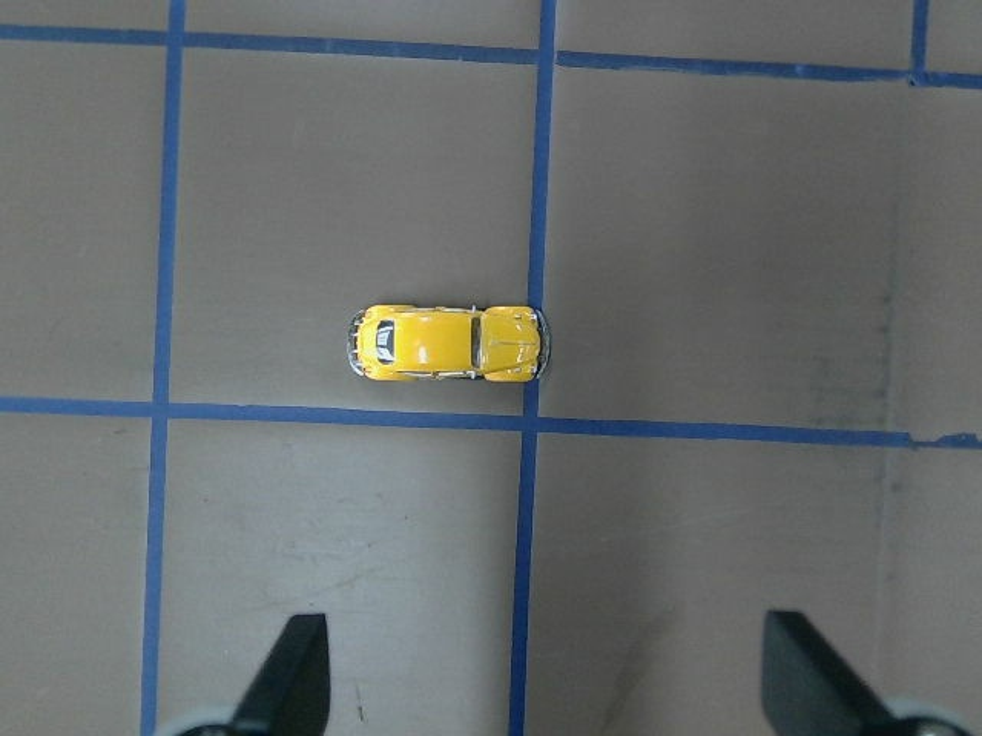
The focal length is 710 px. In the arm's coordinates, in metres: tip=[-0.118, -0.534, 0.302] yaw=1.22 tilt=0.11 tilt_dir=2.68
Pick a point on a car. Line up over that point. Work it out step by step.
Car: at (396, 341)
Spot straight below the gripper: (508, 457)
Error right in the picture ≈ -0.068 m
Error up in the picture ≈ 0.075 m
Picture right, in the arm's axes = (cos(yaw), sin(yaw)) = (cos(1.22), sin(1.22)) = (0.344, 0.939)
Picture up, in the arm's axes = (-sin(yaw), cos(yaw)) = (-0.939, 0.344)
Move = error right * picture right + error up * picture up = -0.068 * (0.344, 0.939) + 0.075 * (-0.939, 0.344) = (-0.094, -0.038) m
New position = tip + move = (-0.118, -0.534) + (-0.094, -0.038) = (-0.212, -0.572) m
Length of the move = sqrt((-0.094)^2 + (-0.038)^2) = 0.101 m
Already lined up (within 0.02 m)? 0.101 >= 0.02, so no
